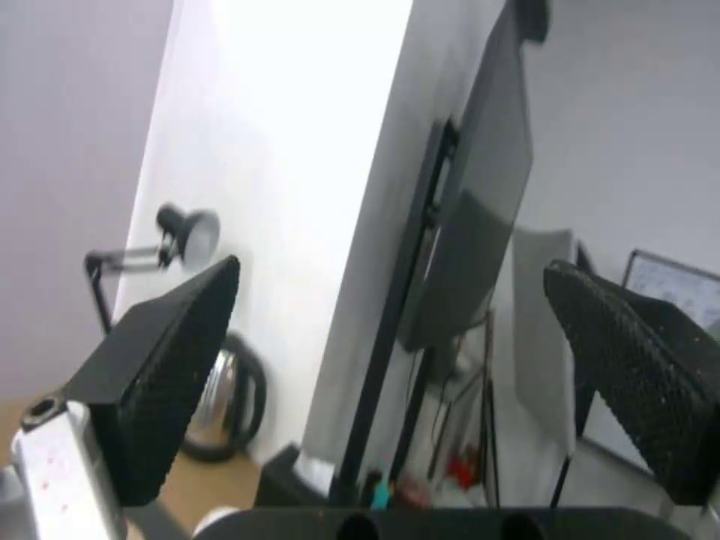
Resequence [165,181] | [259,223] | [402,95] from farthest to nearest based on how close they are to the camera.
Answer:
[165,181] > [259,223] > [402,95]

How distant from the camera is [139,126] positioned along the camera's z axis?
1225 mm

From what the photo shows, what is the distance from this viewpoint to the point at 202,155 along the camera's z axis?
3.602ft

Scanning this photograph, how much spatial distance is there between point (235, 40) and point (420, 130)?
53.2cm

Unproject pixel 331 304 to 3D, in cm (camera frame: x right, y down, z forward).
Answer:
(-7.3, 6.4, 90.1)

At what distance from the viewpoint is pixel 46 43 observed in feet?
3.308

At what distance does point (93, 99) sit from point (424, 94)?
0.993 m

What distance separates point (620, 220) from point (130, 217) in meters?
2.332

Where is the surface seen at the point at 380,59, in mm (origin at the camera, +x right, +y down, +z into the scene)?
(41, -337, 780)

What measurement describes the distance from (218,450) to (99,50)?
95.4cm

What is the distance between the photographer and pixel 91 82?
1098 mm

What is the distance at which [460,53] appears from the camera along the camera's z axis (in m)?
0.901

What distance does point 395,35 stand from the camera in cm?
74.4

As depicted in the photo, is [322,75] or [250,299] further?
[250,299]

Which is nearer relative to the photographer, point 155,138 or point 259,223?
point 259,223

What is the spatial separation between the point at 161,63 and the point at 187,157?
0.891 ft

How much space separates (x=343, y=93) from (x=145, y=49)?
0.739 metres

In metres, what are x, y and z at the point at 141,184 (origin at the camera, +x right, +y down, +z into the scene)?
(-0.785, -0.228, 1.292)

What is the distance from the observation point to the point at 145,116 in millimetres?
1231

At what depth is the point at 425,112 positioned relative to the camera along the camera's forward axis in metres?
0.893

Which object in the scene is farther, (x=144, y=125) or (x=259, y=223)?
(x=144, y=125)

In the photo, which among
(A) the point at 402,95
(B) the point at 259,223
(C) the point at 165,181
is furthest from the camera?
(C) the point at 165,181

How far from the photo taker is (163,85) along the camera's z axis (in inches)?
46.05
